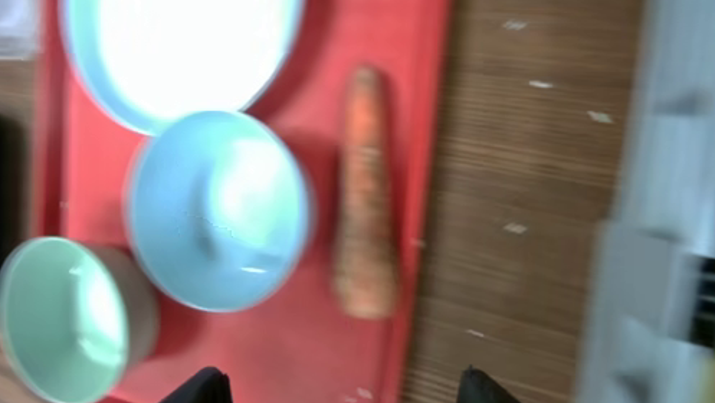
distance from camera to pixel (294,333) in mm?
Roughly 306 millimetres.
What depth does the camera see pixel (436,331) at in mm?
It's 281 millimetres away.
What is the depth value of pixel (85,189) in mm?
Approximately 357 millimetres.
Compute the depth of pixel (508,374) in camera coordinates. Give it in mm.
Roughly 269 millimetres from the viewpoint.
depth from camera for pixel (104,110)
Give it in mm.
Around 349 millimetres.
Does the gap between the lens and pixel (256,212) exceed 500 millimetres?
No
